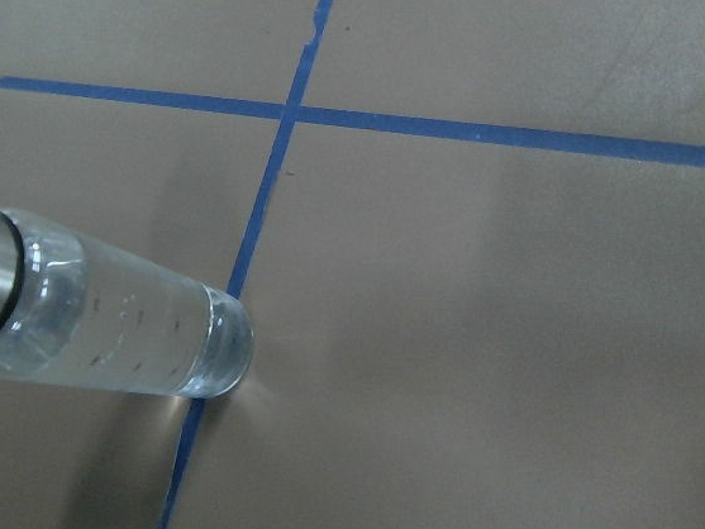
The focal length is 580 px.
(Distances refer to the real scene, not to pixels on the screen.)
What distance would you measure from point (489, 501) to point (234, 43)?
30.5 cm

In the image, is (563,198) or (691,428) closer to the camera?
(691,428)

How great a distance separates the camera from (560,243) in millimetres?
282

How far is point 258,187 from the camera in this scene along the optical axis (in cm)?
34.3

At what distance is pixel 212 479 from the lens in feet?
1.014

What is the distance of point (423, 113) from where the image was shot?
32.1 centimetres

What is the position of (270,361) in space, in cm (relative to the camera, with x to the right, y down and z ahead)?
(-4.4, 5.2, 31.5)

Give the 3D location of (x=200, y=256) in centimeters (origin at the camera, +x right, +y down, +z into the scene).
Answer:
(-9.0, -0.5, 34.5)

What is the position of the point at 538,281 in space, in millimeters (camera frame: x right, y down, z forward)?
(88, 8, 281)

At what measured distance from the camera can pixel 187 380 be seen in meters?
0.279

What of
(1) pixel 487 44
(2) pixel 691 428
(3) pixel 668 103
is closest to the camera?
(2) pixel 691 428

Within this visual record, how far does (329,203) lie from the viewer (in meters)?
0.326

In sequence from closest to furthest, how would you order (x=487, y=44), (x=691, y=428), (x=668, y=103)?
(x=691, y=428)
(x=668, y=103)
(x=487, y=44)

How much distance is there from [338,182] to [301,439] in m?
0.139

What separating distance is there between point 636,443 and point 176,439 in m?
0.228

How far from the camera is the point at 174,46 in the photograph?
39.2 centimetres

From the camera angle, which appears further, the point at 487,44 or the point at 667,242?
the point at 487,44

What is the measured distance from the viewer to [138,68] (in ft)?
1.303

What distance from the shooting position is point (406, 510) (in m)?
0.275

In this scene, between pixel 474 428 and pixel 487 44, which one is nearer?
pixel 474 428

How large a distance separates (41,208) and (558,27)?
0.344 metres

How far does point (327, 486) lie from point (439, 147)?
0.183 meters

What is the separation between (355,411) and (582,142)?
17.4 cm
